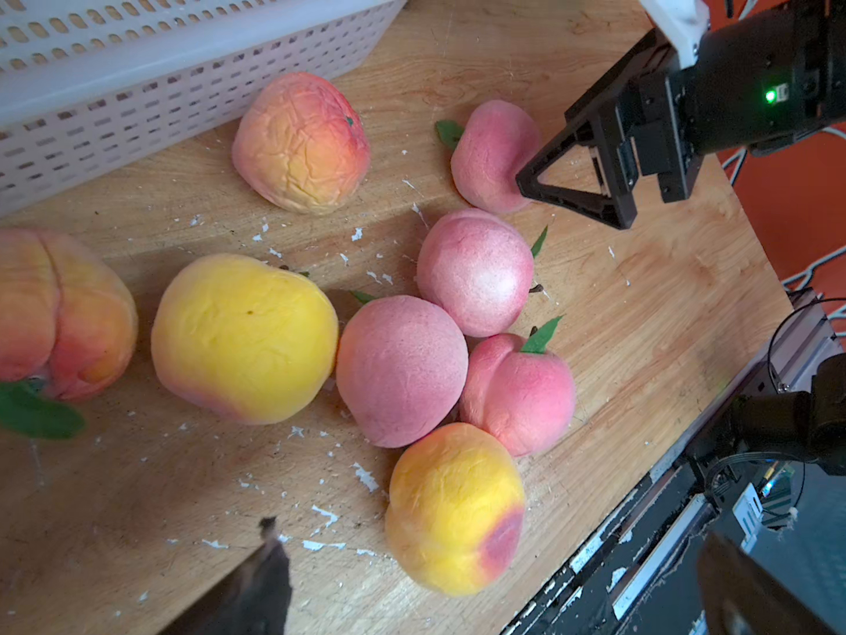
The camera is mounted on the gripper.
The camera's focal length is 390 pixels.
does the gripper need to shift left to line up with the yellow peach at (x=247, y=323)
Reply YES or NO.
YES
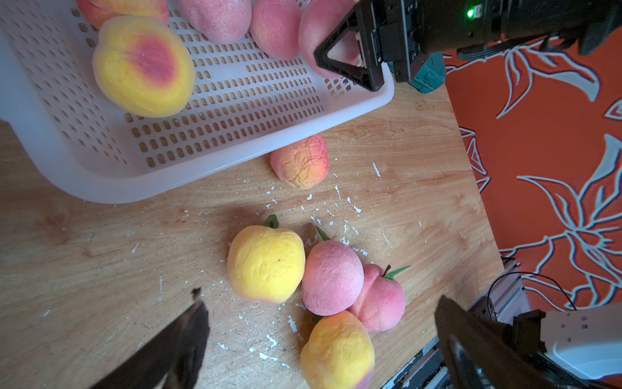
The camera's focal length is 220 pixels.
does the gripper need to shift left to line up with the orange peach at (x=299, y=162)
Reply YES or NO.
YES
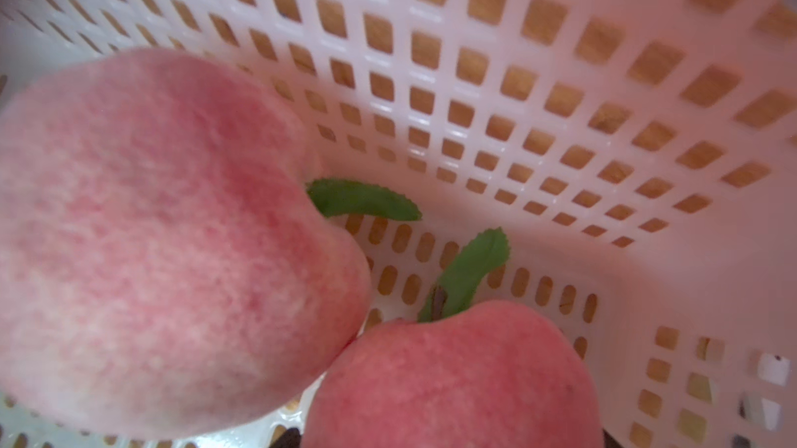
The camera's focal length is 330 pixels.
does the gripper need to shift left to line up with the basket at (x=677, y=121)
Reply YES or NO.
NO
